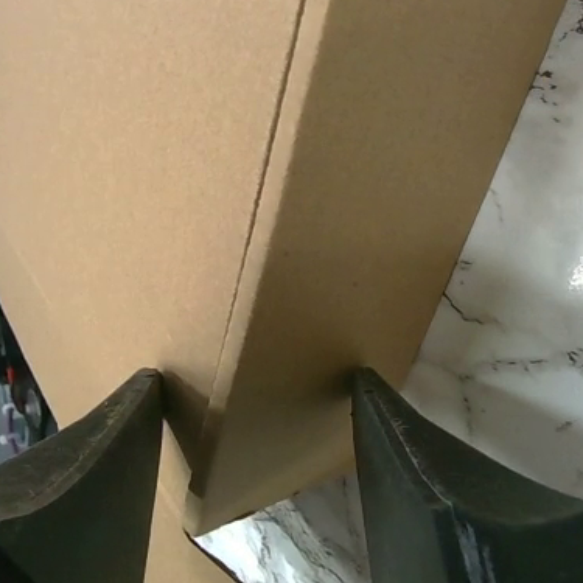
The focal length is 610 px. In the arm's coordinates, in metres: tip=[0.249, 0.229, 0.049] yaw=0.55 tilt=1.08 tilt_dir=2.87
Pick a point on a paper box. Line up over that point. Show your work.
Paper box: at (126, 128)
Where the gripper would land: (377, 353)
Gap right in the image ≈ -0.023 m
Gap up in the image ≈ 0.061 m
Image right, in the arm's axes = (cos(yaw), sin(yaw)) = (cos(0.55), sin(0.55)) = (0.853, 0.523)
Image up, in the arm's axes = (-sin(yaw), cos(yaw)) = (-0.523, 0.853)
Move = gap right · image right + gap up · image up = -0.023 · (0.853, 0.523) + 0.061 · (-0.523, 0.853) = (-0.052, 0.040) m
New position = tip + move = (0.249, 0.229) + (-0.052, 0.040) = (0.197, 0.269) m
Distance to move = √((-0.052)² + 0.040²) = 0.066 m
Lined up to begin with (within 0.02 m)? 0.066 ≥ 0.02, so no
